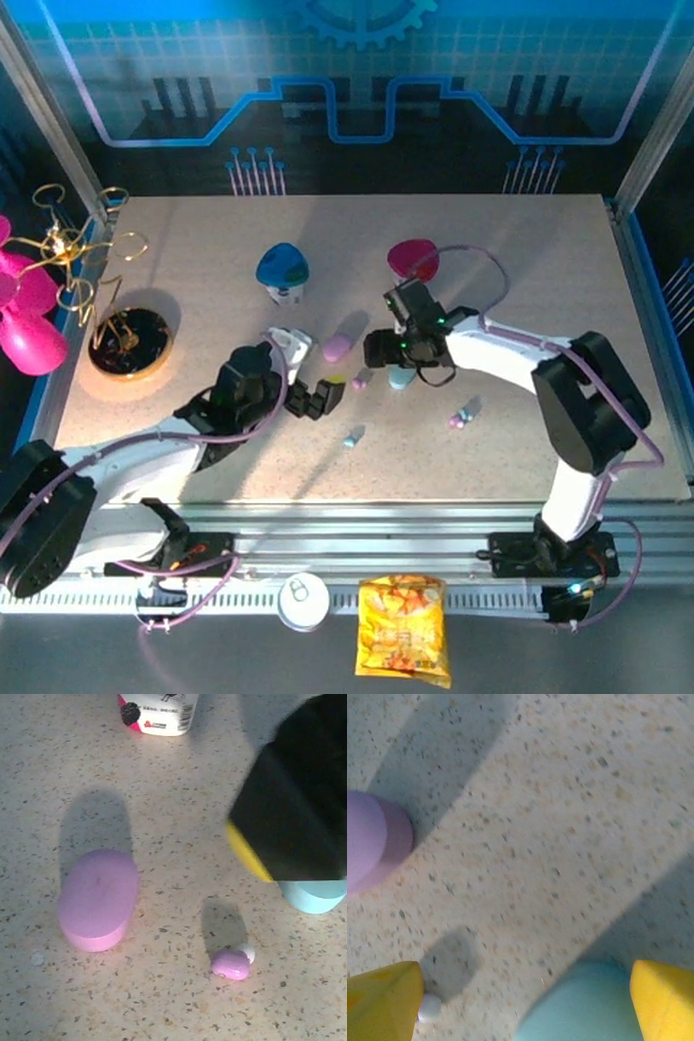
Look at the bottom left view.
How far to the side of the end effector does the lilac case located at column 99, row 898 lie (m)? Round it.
0.04m left, more or less.
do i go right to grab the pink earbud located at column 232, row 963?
Yes.
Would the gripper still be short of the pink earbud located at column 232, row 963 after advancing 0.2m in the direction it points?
No.
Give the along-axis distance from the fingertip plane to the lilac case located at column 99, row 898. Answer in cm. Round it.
Close to 11cm.
